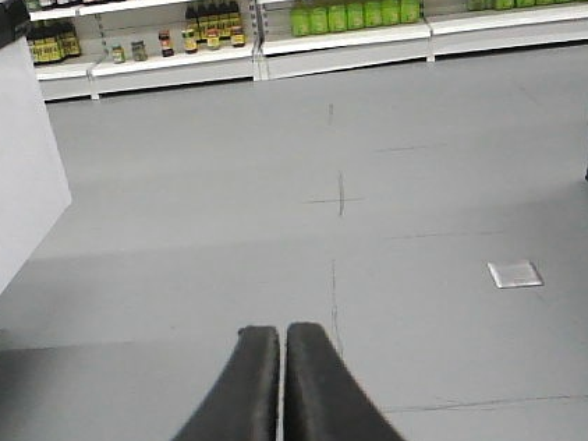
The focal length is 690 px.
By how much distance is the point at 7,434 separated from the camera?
1.487m

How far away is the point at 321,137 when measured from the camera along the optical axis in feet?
9.377

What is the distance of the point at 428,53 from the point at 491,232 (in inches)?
73.52

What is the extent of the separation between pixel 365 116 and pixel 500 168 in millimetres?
781

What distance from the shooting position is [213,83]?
12.368ft

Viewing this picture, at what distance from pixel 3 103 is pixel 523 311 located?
1265 mm

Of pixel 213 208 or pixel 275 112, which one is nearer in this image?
pixel 213 208

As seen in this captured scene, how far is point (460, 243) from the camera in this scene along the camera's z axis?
198.4cm

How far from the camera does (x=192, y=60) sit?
369.1cm

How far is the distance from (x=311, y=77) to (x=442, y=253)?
6.336 feet

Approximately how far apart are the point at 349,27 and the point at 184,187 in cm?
170.4

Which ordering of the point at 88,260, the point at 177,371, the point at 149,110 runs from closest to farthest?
the point at 177,371
the point at 88,260
the point at 149,110

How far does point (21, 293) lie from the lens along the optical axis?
2002 mm

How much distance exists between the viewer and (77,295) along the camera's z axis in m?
1.961

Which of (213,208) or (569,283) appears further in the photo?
(213,208)

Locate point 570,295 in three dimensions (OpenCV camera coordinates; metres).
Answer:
(0.670, 0.181, 1.708)

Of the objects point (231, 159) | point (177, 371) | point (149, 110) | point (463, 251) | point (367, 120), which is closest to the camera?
point (177, 371)

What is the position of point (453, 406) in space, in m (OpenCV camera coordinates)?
(0.322, 0.377, 1.422)

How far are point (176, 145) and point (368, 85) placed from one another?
1041mm

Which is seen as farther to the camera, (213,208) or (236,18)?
(236,18)

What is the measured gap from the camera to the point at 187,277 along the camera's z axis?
1988 millimetres

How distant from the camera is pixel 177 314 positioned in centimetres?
182.1

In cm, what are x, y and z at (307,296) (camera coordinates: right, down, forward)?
(3.3, 20.1, 182.9)
